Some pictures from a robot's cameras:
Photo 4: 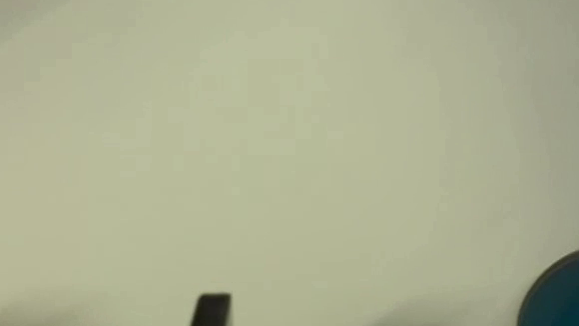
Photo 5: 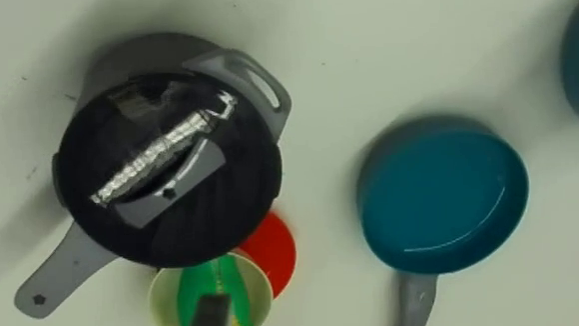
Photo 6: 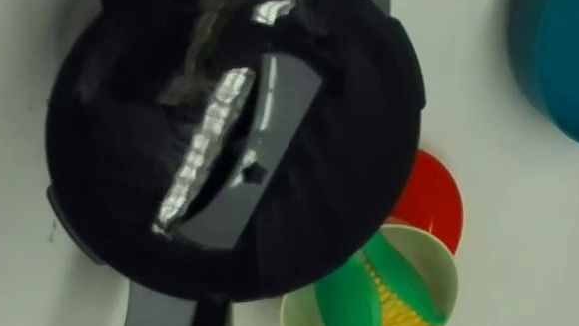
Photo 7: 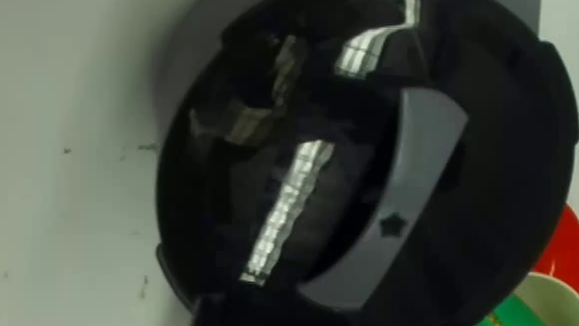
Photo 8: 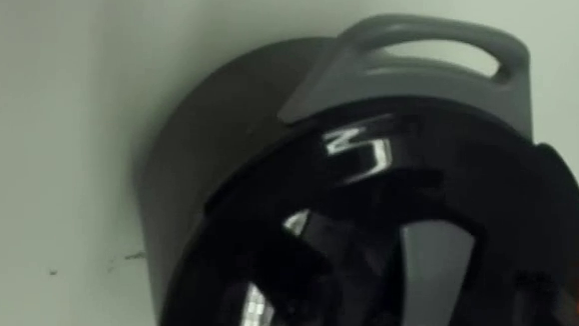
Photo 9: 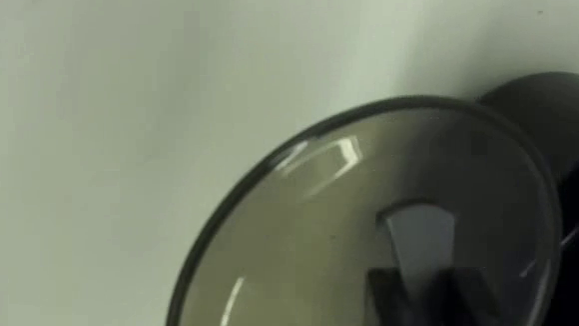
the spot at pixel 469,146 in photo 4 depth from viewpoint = 56.1 cm
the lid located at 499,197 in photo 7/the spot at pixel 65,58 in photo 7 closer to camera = the lid located at 499,197 in photo 7
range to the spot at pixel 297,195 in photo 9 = 16.7 cm
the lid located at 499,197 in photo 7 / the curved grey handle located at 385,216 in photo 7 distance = 3.7 cm
